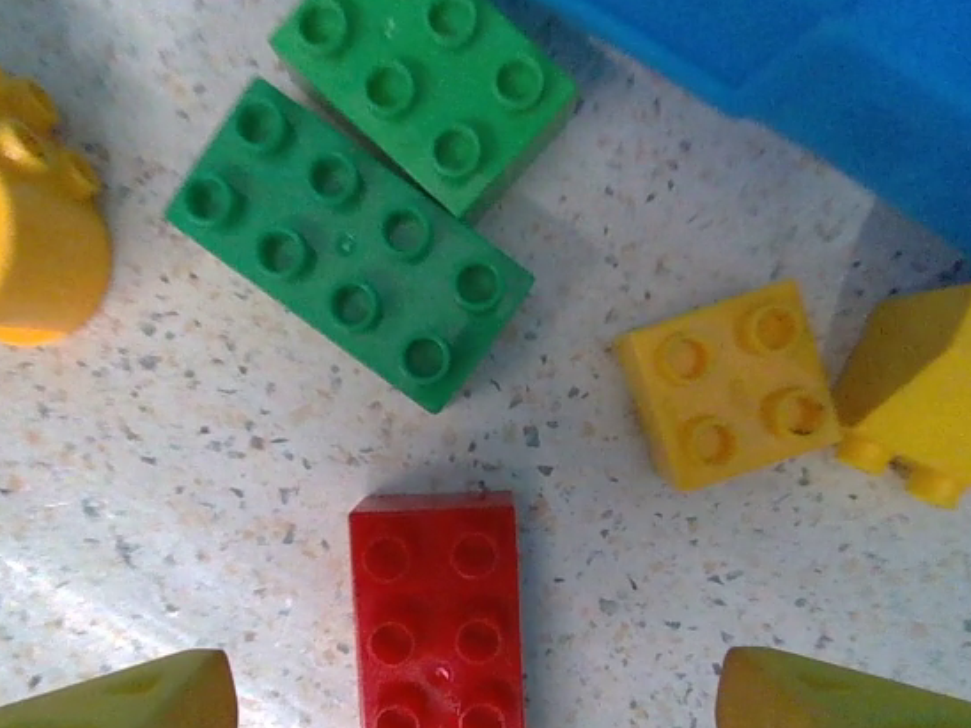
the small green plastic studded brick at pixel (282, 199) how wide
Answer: approx. 3.1 centimetres
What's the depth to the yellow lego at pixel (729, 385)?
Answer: approx. 12.7 centimetres
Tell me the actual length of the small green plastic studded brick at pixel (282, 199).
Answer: approx. 6.3 centimetres
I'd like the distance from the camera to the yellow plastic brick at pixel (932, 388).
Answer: approx. 11.8 centimetres
